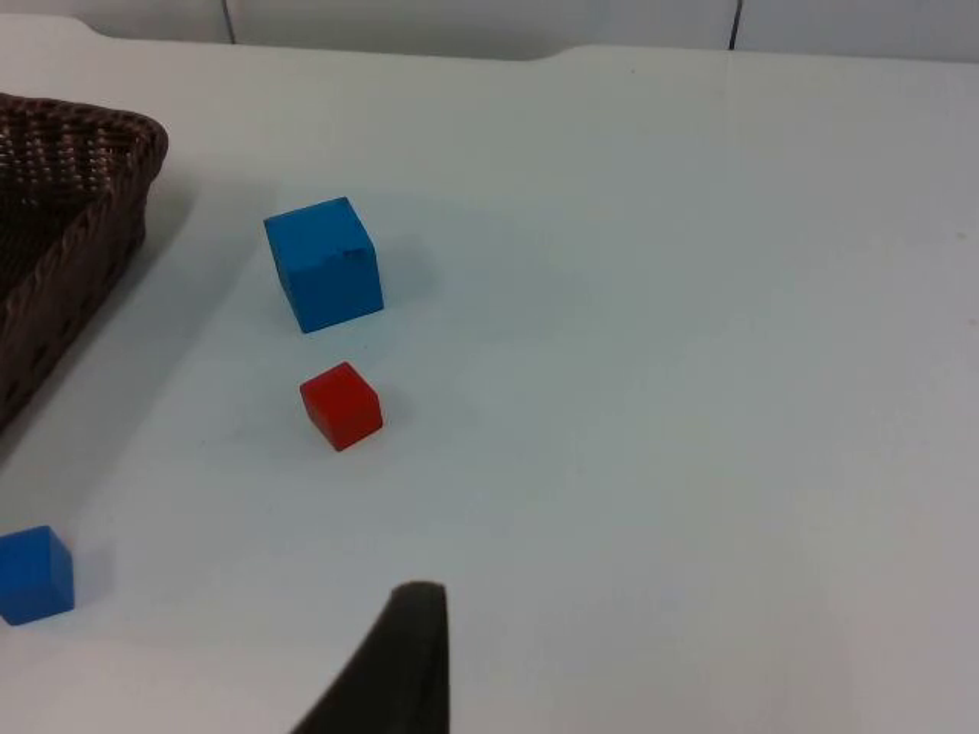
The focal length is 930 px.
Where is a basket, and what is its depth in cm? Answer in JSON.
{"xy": [77, 230], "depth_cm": 47.8}
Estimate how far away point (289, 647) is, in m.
0.408
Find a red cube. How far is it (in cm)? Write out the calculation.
Position in the image: (340, 404)
Endpoints: (324, 372), (362, 439)
Size in the image = sqrt((362 - 324)**2 + (439 - 372)**2) = 77 px
Physical size ~ 3.9 cm
Depth = focal length * physical size / size in the image = 930 * 3.9 / 77 = 47.1 cm
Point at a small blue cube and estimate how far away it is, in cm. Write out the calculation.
Position in the image: (34, 574)
Endpoints: (37, 528), (37, 620)
Size in the image = 620 - 528 = 92 px
Physical size ~ 4.1 cm
Depth = focal length * physical size / size in the image = 930 * 4.1 / 92 = 41.4 cm
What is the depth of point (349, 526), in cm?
44.8
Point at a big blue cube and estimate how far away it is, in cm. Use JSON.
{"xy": [323, 265], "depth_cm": 49.8}
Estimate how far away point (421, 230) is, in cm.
59.0
